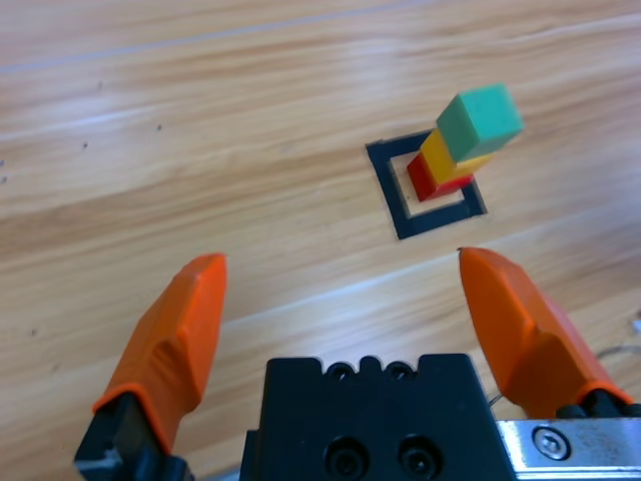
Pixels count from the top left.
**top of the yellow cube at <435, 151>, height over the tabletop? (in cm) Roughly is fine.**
8

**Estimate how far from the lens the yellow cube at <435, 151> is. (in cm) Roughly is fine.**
33

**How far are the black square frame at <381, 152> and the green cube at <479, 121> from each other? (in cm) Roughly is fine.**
13

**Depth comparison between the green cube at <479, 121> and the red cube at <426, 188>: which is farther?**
red cube

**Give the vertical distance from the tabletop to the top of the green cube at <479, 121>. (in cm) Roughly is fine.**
12

